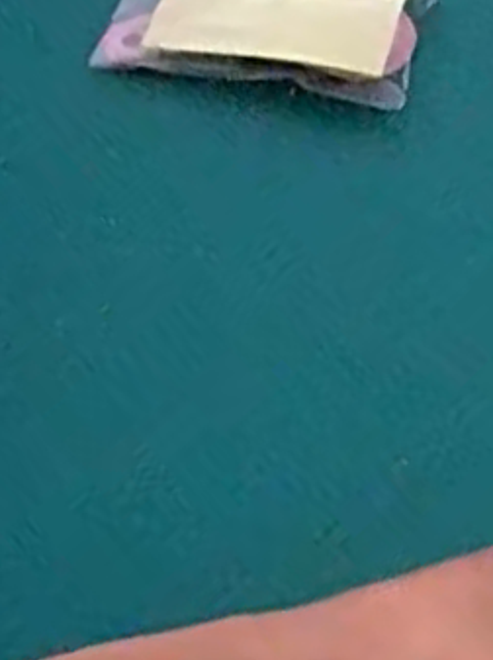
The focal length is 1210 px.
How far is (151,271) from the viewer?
486mm

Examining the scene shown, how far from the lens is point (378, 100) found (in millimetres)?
421

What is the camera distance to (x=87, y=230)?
0.49m

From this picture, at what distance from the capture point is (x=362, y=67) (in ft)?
1.38

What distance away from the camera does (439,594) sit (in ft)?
0.88

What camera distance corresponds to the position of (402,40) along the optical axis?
0.42 metres

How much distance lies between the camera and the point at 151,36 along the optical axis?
44.6 cm

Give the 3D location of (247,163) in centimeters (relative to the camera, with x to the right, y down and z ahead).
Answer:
(0.0, -6.2, 45.2)

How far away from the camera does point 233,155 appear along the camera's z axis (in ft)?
1.49

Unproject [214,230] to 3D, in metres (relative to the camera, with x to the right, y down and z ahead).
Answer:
(-0.012, -0.039, 0.470)

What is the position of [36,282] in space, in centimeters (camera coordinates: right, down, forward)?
(-8.6, -2.0, 50.7)

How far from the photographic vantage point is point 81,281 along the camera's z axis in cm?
49.9
